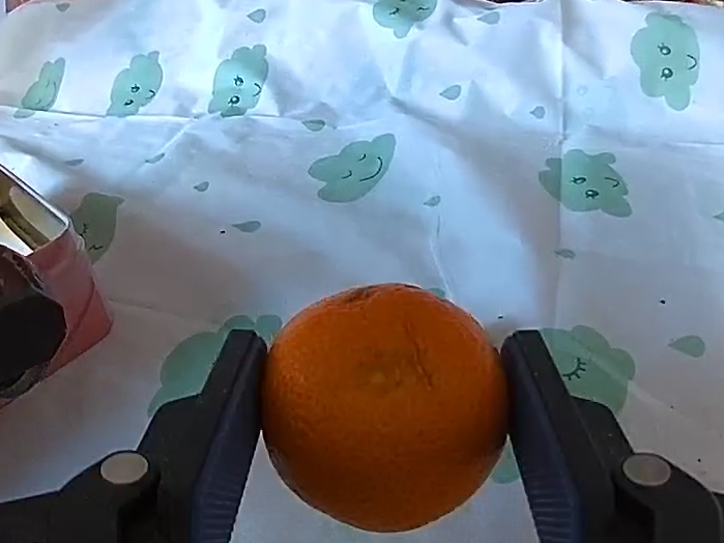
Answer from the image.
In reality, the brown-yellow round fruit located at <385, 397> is 1.7 inches wide.
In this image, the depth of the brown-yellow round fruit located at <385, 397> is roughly 3.8 inches.
